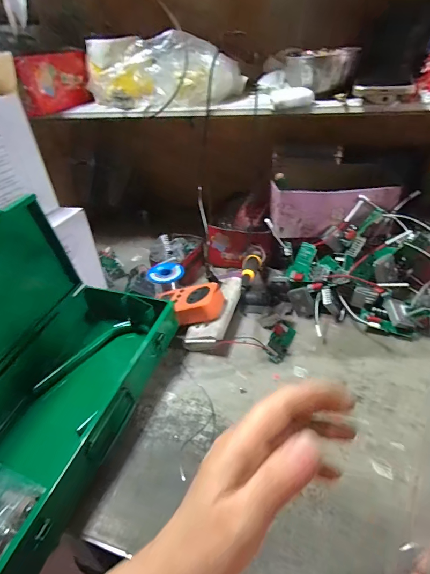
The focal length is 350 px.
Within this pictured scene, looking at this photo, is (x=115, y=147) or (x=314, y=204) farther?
(x=115, y=147)

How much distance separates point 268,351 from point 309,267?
0.557 ft

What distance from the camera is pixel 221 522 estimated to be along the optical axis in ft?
0.556

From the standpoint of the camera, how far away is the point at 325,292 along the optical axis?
55.7cm

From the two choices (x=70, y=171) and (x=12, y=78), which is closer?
(x=12, y=78)

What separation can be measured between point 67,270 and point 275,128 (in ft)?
1.782

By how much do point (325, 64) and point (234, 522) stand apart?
0.571m

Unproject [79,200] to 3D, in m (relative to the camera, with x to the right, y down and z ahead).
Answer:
(-0.330, -0.209, 0.855)

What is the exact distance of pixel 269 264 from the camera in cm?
69.6

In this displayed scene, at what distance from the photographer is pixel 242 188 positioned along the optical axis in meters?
0.853

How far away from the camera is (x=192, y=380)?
0.497 m

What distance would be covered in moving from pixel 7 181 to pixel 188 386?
0.393 metres

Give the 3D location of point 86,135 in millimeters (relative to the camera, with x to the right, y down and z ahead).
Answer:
(-301, -352, 821)

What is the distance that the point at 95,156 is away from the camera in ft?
2.791

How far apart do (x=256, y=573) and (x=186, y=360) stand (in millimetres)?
271

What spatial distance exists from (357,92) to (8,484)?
2.080 ft

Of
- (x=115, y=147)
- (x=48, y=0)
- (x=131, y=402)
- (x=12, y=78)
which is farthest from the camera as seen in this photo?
(x=115, y=147)

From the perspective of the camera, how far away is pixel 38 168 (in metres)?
0.554

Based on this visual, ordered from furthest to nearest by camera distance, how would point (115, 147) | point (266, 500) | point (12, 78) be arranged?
point (115, 147), point (12, 78), point (266, 500)

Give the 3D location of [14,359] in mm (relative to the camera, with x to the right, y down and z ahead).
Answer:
(-260, 93, 456)

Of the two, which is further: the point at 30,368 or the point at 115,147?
the point at 115,147

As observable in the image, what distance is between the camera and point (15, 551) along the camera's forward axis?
294 mm

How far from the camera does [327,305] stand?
545 mm
